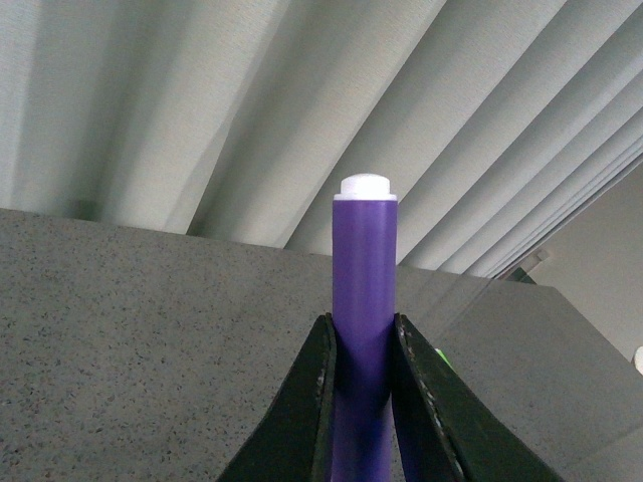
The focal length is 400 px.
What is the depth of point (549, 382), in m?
0.612
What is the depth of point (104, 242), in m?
0.358
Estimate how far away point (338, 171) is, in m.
0.481
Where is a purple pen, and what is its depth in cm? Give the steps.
Position in the image: (365, 210)
Endpoints: (334, 327), (390, 328)
Apparent size = √((390 - 334)² + (328 - 327)²) = 56 px
Real size ≈ 1.3 cm
Distance from the camera = focal length · real size / apparent size = 400 · 1.3 / 56 = 9.3 cm
